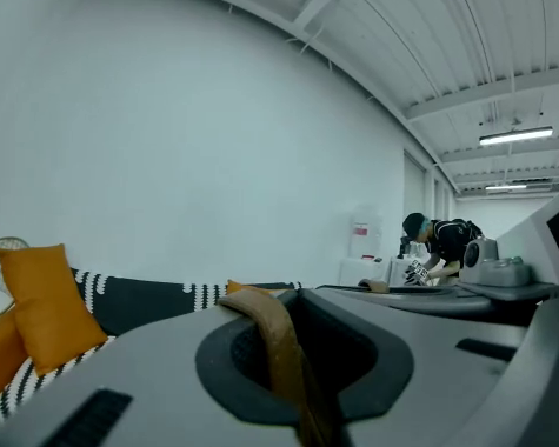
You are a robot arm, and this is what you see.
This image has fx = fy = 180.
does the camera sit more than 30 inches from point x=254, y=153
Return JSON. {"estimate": true}
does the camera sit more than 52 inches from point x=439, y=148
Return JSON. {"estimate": true}
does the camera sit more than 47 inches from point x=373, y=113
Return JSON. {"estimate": true}
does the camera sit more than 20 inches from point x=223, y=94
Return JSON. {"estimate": true}
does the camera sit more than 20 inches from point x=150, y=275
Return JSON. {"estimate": true}
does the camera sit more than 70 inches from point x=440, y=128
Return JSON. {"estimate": true}
